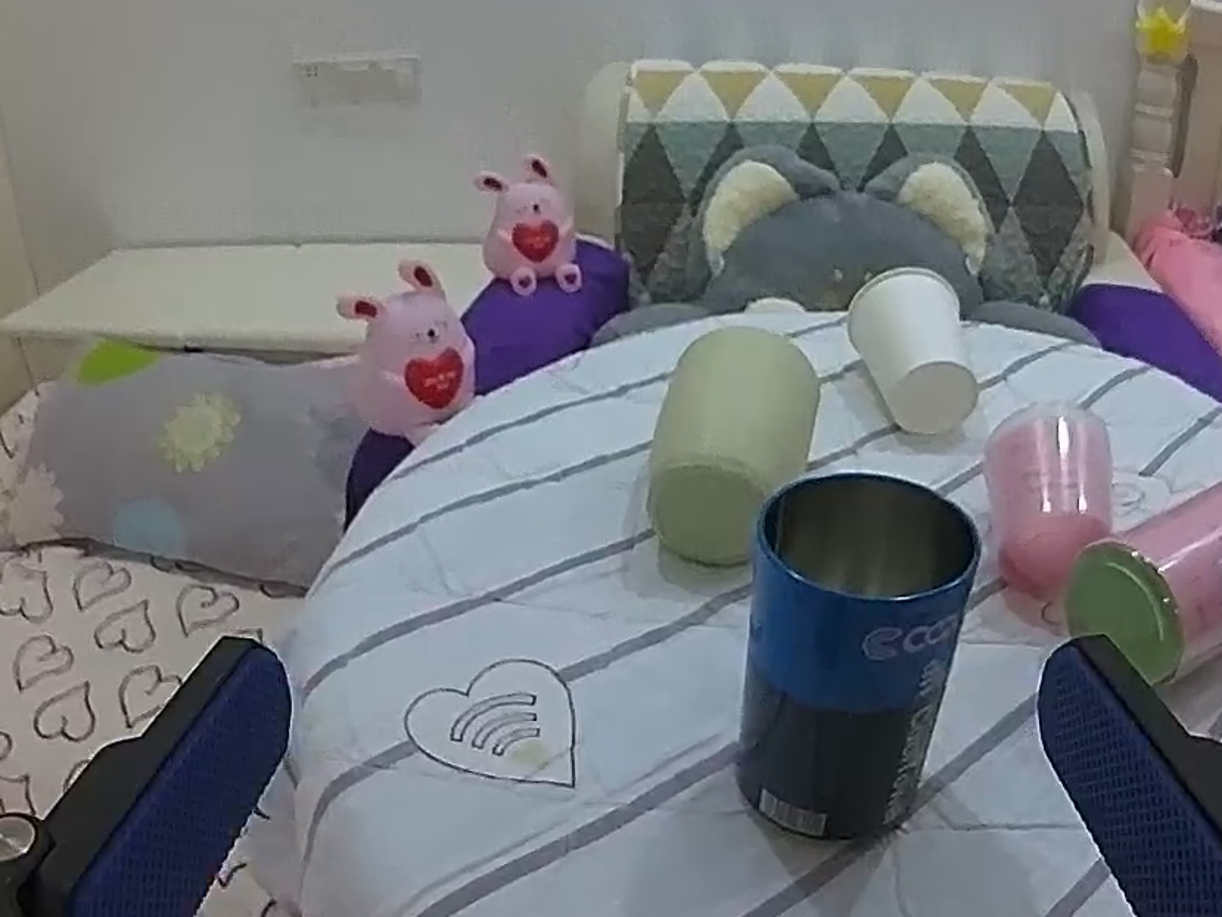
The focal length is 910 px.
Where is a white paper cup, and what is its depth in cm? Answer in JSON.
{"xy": [902, 320], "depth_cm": 51.6}
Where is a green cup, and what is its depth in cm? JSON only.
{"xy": [739, 406], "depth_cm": 41.3}
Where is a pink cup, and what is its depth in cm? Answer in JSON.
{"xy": [1050, 453], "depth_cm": 38.0}
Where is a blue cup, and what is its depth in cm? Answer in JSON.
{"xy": [863, 566], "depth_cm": 28.2}
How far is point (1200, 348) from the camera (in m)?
0.939
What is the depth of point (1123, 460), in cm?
47.0
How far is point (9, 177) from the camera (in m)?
1.618
